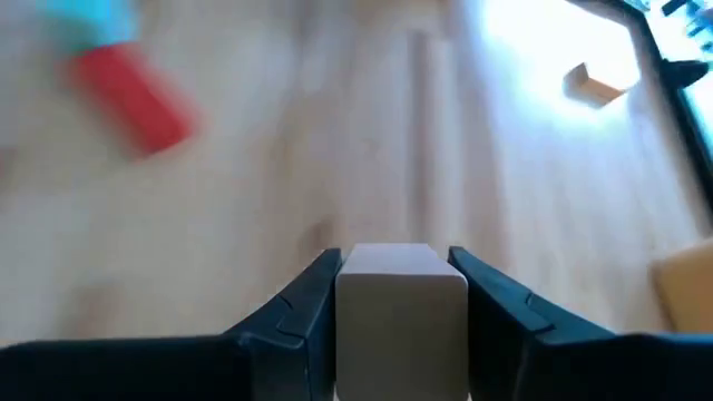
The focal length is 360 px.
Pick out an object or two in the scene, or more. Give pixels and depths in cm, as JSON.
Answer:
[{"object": "red block", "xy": [132, 98], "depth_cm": 18.9}, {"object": "pale block", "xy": [401, 318], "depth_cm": 7.9}, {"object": "table", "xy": [335, 146], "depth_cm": 24.8}, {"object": "orange block", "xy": [596, 82], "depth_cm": 41.9}]

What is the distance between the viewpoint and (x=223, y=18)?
24.8 centimetres

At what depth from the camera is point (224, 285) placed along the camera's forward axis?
18.9 cm

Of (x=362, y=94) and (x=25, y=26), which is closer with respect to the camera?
(x=25, y=26)

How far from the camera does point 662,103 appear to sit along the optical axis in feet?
1.606

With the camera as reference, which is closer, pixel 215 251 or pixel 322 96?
pixel 215 251

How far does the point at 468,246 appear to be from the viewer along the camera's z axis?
0.868 ft

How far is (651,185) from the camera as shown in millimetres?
401

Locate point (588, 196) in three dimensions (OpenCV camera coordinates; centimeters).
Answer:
(21.6, -0.4, 34.6)

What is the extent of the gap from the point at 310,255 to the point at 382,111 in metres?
0.127

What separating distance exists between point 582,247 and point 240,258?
0.285 metres

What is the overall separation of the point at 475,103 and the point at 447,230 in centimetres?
13.3

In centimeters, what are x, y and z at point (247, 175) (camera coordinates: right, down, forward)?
(-6.9, -1.5, 21.6)

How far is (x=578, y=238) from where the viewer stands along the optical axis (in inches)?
12.54

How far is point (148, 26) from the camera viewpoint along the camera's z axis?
223mm

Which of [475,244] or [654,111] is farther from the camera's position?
[654,111]

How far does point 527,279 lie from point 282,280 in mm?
187

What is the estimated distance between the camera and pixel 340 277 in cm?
7.9
